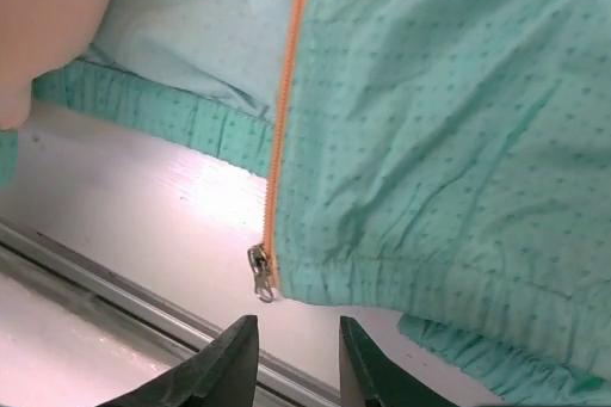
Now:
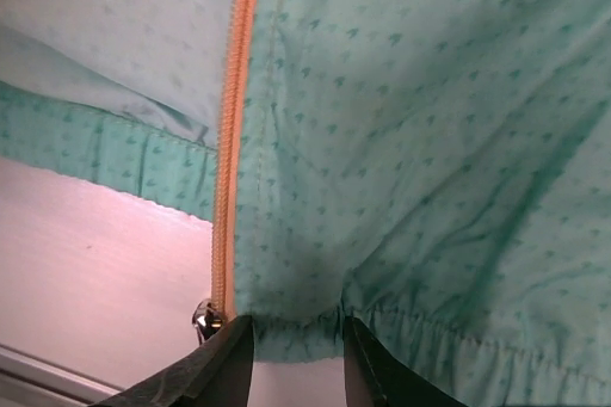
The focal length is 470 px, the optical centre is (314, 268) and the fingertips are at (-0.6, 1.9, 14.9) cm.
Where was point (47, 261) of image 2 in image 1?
[152, 206]
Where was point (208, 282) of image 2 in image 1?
[261, 225]
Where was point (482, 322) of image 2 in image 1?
[468, 248]
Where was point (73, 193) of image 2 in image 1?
[174, 154]
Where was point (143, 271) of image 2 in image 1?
[217, 215]
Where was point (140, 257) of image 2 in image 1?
[215, 203]
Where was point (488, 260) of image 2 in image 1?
[473, 204]
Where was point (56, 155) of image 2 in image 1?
[166, 127]
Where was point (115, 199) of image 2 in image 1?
[201, 159]
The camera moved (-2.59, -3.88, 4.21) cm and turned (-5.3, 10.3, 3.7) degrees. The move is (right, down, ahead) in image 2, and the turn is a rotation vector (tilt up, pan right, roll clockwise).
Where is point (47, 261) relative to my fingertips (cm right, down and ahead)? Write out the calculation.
In image 1: (152, 206)
Lens distortion: small
With the camera's turn undone = (152, 206) rotated by (5.3, -10.3, -3.7) degrees = (41, 168)
Shift in y = 168 - 261 = -93 px
Pixels from centre = 168 - 268 = -100 px
Depth = (focal length × move down - pixels from centre × move ahead) / shift = (470 × (-3.88) - (-100) × 4.21) / (-93) = (-1823.6 - (-421)) / (-93) = -1402.6 / (-93) = 15.1 cm
Right of the camera = (x - centre x) × depth / focal length = (47 - 314) × 15.1 / 470 = -8.6 cm
Down from the camera = (y - centre y) × depth / focal length = (261 - 268) × 15.1 / 470 = -0.2 cm
From the fingertips = (right, down, depth) - fingertips = (-8.6, -0.2, 15.1) - (-0.6, 1.9, 14.9) = (-8.0, -2.1, 0.2) cm
Would the fingertips close on that exact spot? no
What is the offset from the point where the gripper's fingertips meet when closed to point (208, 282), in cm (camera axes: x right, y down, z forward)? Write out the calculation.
In image 1: (261, 225)
Lens distortion: small
With the camera's turn undone = (261, 225) rotated by (5.3, -10.3, -3.7) degrees = (167, 185)
Shift in y = 185 - 282 = -97 px
Pixels from centre = 185 - 268 = -83 px
Depth = (focal length × move down - pixels from centre × move ahead) / shift = (470 × (-3.88) - (-83) × 4.21) / (-97) = (-1823.6 - (-349.43)) / (-97) = -1474.17 / (-97) = 15.2 cm
Right of the camera = (x - centre x) × depth / focal length = (208 - 314) × 15.2 / 470 = -3.4 cm
Down from the camera = (y - centre y) × depth / focal length = (282 - 268) × 15.2 / 470 = 0.5 cm
From the fingertips = (right, down, depth) - fingertips = (-3.4, 0.5, 15.2) - (-0.6, 1.9, 14.9) = (-2.8, -1.4, 0.3) cm
Would the fingertips close on that exact spot? maybe
